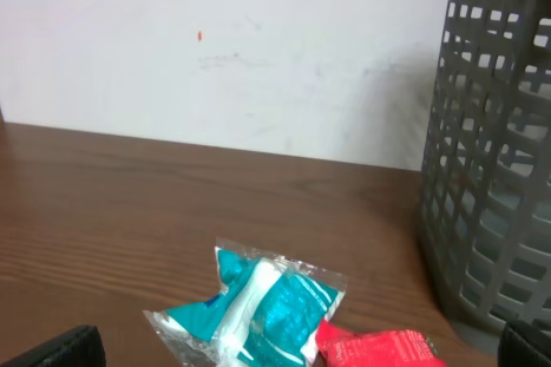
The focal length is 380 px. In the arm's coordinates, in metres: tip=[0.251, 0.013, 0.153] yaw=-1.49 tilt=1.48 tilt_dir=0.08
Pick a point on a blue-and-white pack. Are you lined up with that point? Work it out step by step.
Blue-and-white pack: at (238, 336)
Going straight down, the gripper lands: below the picture
Gap right in the picture ≈ -0.019 m
Gap up in the picture ≈ 0.094 m
Picture right, in the arm's axes = (cos(yaw), sin(yaw)) = (cos(-1.49), sin(-1.49)) = (0.081, -0.997)
Picture up, in the arm's axes = (-sin(yaw), cos(yaw)) = (0.997, 0.081)
Move = gap right · picture right + gap up · picture up = -0.019 · (0.081, -0.997) + 0.094 · (0.997, 0.081) = (0.092, 0.027) m
New position = tip + move = (0.251, 0.013) + (0.092, 0.027) = (0.343, 0.040) m
Distance to move = √(0.092² + 0.027²) = 0.096 m
Lined up (within 0.02 m)? 0.096 ≥ 0.02, so no
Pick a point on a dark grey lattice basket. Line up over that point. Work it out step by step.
Dark grey lattice basket: at (539, 190)
Going straight down, the gripper lands: below the picture
Gap right in the picture ≈ 0.146 m
Gap up in the picture ≈ 0.129 m
Picture right, in the arm's axes = (cos(yaw), sin(yaw)) = (cos(-1.49), sin(-1.49)) = (0.081, -0.997)
Picture up, in the arm's axes = (-sin(yaw), cos(yaw)) = (0.997, 0.081)
Move = gap right · picture right + gap up · picture up = 0.146 · (0.081, -0.997) + 0.129 · (0.997, 0.081) = (0.140, -0.135) m
New position = tip + move = (0.251, 0.013) + (0.140, -0.135) = (0.391, -0.122) m
Distance to move = √(0.140² + (-0.135)²) = 0.194 m
Already lined up (within 0.02 m)? 0.194 ≥ 0.02, so no
